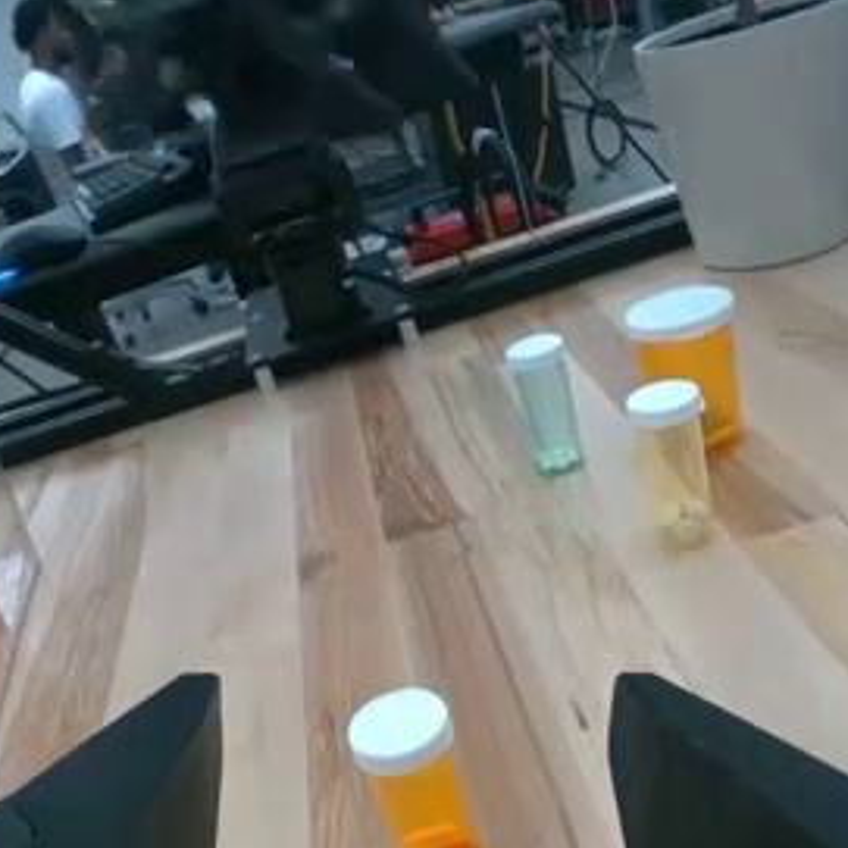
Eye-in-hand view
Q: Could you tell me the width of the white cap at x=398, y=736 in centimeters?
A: Approx. 2.9 cm
